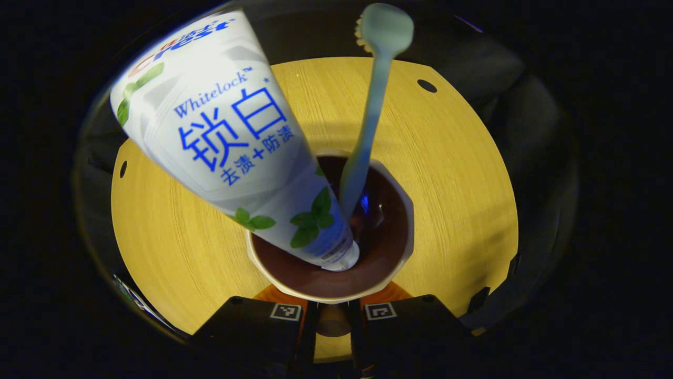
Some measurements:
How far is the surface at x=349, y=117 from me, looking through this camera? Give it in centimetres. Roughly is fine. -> That's 25 centimetres.
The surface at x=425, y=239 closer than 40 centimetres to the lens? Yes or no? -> yes
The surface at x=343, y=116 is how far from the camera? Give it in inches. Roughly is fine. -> 10 inches, roughly.
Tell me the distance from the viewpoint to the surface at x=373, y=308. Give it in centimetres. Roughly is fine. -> Roughly 6 centimetres.
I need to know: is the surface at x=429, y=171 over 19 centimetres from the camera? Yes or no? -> yes
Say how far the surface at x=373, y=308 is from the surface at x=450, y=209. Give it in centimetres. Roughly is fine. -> About 25 centimetres, straight-line.
